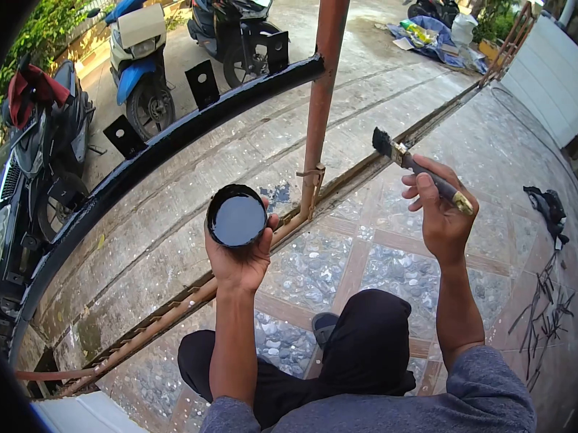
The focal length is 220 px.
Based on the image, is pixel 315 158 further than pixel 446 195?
Yes

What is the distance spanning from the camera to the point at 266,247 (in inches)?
12.17

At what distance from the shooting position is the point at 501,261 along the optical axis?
63.3 cm

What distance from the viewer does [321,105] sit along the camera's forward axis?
37.9cm

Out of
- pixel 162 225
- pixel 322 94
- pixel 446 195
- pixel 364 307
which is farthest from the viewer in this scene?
pixel 162 225

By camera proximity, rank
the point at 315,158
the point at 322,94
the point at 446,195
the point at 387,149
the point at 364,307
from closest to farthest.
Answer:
1. the point at 446,195
2. the point at 387,149
3. the point at 364,307
4. the point at 322,94
5. the point at 315,158

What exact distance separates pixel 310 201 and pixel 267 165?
1.383 ft

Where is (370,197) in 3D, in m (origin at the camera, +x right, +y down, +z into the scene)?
(0.357, -0.085, 0.931)

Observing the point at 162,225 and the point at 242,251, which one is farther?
the point at 162,225

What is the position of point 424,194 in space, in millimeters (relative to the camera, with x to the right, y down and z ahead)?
(145, -23, 206)

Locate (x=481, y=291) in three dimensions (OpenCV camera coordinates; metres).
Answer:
(0.754, 0.314, 0.601)

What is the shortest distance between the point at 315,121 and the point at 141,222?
1.095 meters

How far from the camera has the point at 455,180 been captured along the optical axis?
18.6 centimetres

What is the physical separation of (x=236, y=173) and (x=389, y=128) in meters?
0.902

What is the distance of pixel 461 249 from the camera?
8.04 inches

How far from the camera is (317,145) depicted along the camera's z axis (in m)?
0.498

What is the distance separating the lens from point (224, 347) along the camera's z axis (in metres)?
0.284

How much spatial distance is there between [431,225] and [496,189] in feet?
3.780

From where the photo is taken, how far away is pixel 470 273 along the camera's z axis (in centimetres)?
65.5

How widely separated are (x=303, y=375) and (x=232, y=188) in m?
0.651

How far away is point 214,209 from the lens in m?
0.310

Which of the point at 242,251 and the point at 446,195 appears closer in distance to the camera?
the point at 446,195

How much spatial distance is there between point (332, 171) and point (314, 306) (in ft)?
2.045
